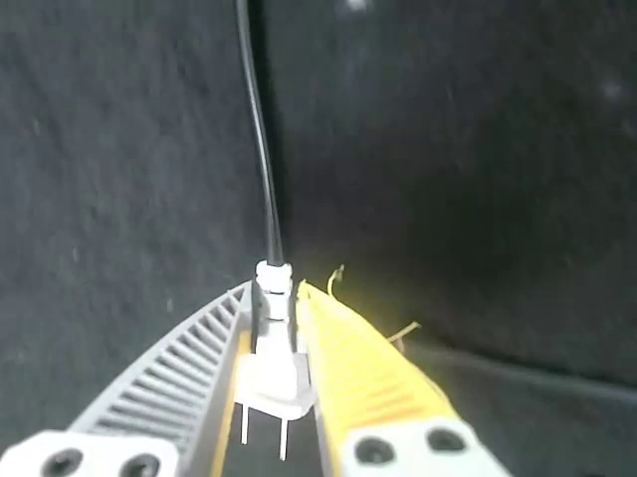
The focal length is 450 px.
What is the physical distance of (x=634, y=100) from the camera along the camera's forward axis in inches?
4.05

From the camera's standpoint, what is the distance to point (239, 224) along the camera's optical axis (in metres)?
0.123

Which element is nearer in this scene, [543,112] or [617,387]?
[543,112]

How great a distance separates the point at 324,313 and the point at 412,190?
0.129 feet

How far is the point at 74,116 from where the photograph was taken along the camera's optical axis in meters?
0.115

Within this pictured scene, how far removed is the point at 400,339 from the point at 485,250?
3.5cm

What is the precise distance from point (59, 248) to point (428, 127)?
106 millimetres

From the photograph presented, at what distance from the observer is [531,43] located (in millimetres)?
103

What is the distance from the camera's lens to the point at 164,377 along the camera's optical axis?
0.091 meters

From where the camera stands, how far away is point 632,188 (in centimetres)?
11.0

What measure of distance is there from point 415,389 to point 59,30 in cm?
11.4

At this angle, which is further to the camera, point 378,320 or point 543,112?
point 378,320

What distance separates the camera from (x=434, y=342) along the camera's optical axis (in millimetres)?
134

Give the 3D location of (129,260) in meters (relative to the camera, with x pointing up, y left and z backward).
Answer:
(-0.008, 0.050, -0.128)

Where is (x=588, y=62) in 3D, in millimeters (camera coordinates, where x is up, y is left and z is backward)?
(39, -64, -104)

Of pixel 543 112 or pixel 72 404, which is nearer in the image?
pixel 543 112

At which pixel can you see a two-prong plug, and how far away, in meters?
[271,371], 0.126 meters

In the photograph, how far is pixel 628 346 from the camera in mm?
128
